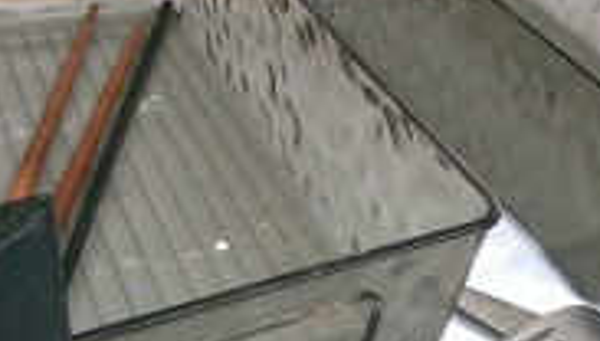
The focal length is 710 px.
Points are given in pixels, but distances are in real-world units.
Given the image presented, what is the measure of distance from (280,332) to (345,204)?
52mm

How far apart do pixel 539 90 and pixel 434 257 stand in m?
0.118

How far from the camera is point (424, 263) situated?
0.175m

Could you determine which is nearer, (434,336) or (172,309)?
(172,309)

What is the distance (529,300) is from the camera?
0.261 m

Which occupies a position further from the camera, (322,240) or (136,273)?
(322,240)

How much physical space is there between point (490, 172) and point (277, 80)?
9.9 cm

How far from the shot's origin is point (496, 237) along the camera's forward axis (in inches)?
11.25

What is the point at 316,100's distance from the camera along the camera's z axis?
0.264 m

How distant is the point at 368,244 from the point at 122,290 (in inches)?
3.34

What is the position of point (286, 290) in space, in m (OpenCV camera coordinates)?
(-0.003, 0.026, 0.154)

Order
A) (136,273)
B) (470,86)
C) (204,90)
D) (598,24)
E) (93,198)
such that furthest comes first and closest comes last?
(598,24) > (204,90) > (470,86) > (93,198) > (136,273)

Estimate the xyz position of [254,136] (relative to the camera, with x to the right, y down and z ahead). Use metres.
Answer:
(-0.019, -0.015, 0.313)

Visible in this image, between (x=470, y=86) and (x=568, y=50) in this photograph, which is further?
(x=568, y=50)

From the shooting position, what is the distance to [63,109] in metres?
0.313

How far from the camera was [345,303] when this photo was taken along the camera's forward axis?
0.557 ft

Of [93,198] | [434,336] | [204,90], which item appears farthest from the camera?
[204,90]

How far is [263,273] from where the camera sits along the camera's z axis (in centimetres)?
25.4

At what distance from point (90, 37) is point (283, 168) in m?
0.127

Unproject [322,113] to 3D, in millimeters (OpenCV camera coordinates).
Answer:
(9, -21, 261)

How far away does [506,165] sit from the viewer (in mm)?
291

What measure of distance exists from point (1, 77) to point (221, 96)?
3.79 inches

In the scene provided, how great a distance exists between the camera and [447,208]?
203 millimetres
